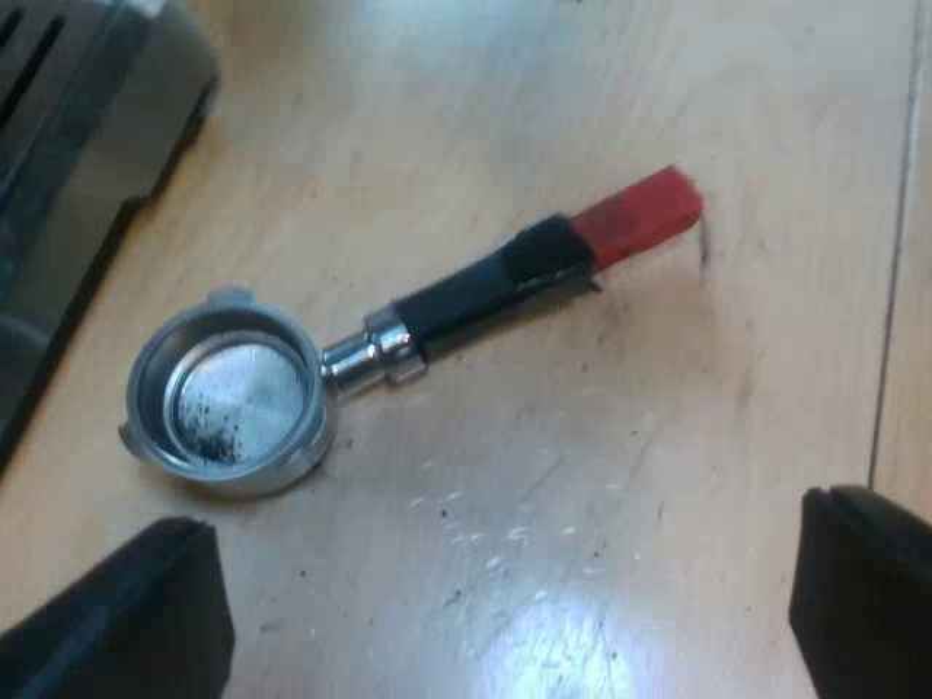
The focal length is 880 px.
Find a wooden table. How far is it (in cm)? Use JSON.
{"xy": [583, 479], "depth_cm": 30.1}
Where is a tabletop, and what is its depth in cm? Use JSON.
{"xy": [891, 290], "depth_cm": 33.3}
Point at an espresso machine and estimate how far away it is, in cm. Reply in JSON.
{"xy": [80, 131], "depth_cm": 29.7}
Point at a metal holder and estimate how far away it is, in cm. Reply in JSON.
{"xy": [233, 401], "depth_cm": 29.3}
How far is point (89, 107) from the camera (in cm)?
30.0
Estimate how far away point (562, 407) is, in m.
0.31
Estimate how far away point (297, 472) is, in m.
0.29
